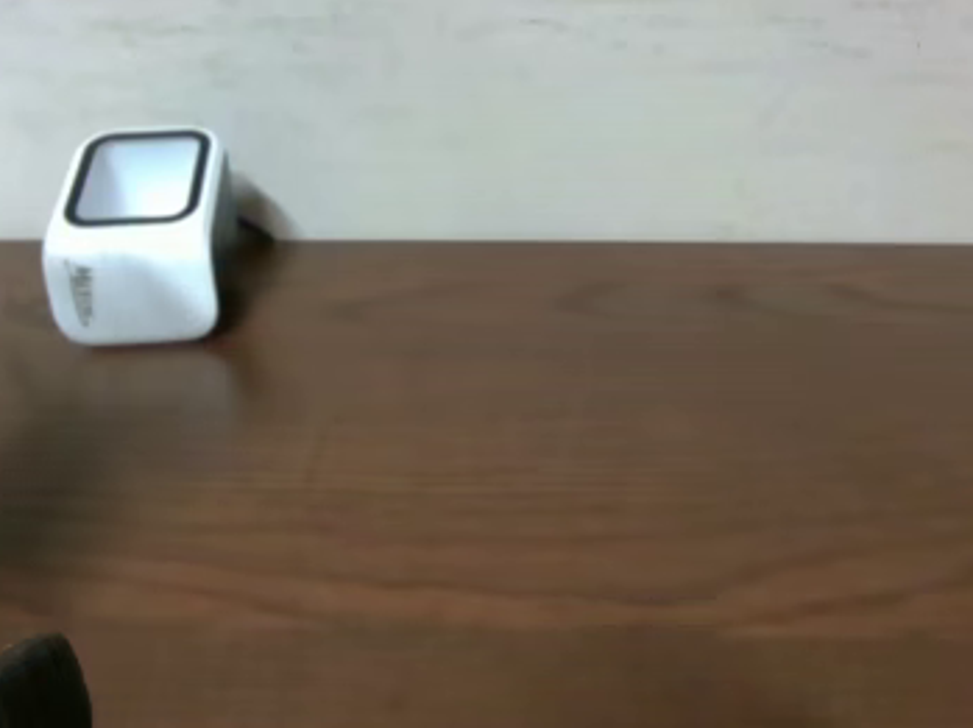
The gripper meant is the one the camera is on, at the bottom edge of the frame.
L/R offset from the fingertips to the white barcode scanner - left by 8.1 inches
the white barcode scanner depth - 18.6 inches
